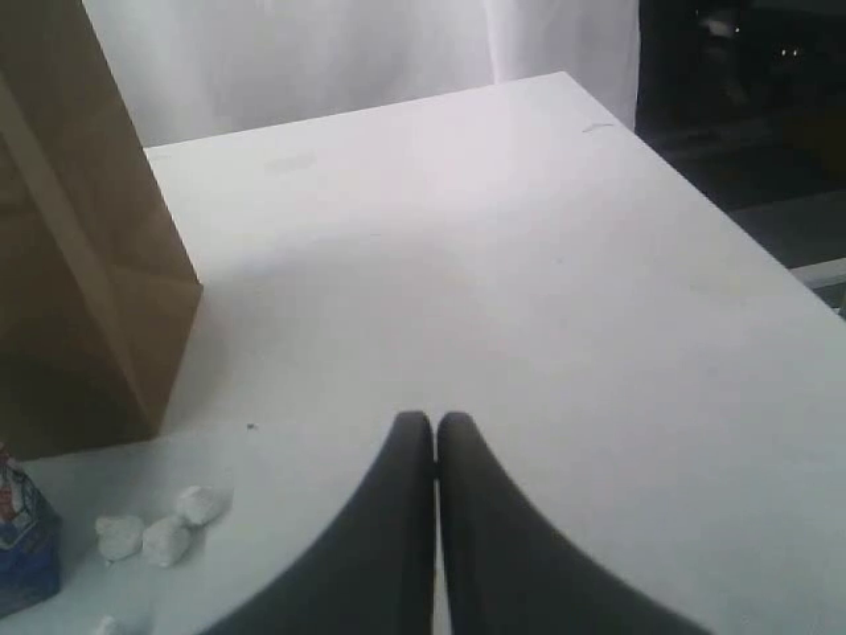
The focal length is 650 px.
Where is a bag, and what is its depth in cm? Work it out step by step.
Position in the image: (101, 290)
Endpoints: (100, 48), (100, 445)
Size in pixels = 445 - 48 = 397 px
Real size: about 21.4 cm
Depth = focal length * real size / size in pixels = 650 * 21.4 / 397 = 35.0 cm
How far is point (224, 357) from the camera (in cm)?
40.6
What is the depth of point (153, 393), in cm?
36.9
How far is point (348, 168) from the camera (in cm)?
59.3
